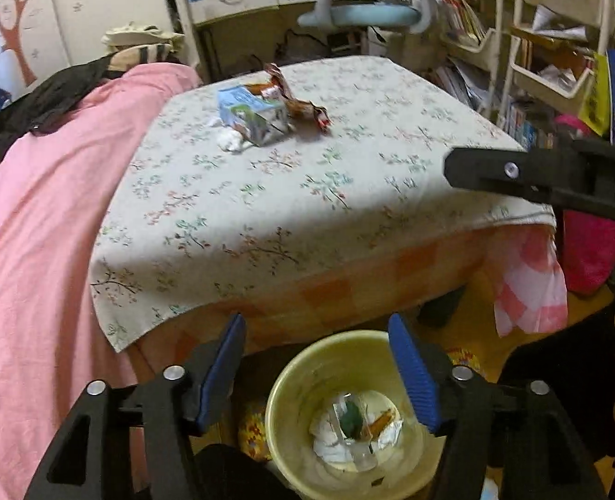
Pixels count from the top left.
need distance the spot at pixel (179, 416) to the carton seen at (253, 114)
Use cm.
The 3D distance between the spot at pixel (179, 416) and the carton seen at (253, 114) comes to 29.4 centimeters.
Estimate how far from the lens the spot at pixel (454, 126) is. Use cm.
From the lens, the spot at pixel (454, 126) is about 29.0 centimeters away.
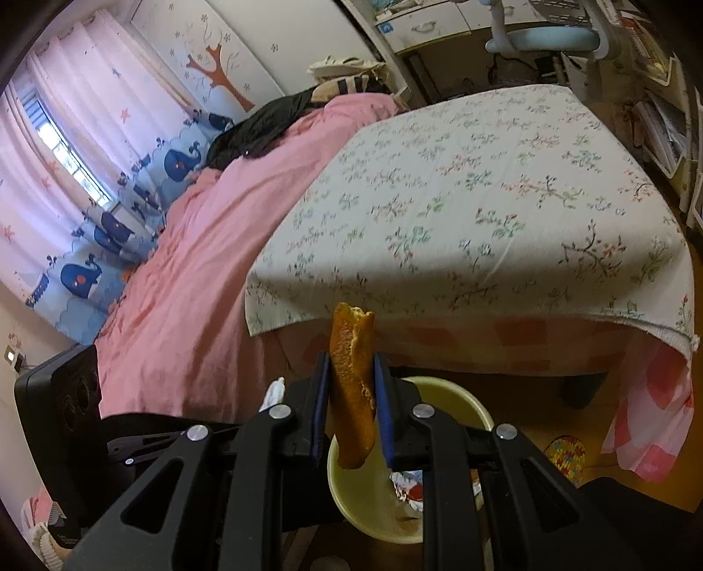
need distance the spot at pixel (188, 262) to the orange peel seen at (352, 387)
Use cm.
The 3D distance between the spot at pixel (188, 262) and the orange peel seen at (352, 387) comes to 45.6 centimeters.
Estimate how far from the lens the orange peel seen at (352, 387) is. Use cm.
From the lens, the orange peel seen at (352, 387) is about 10.5 centimeters away.
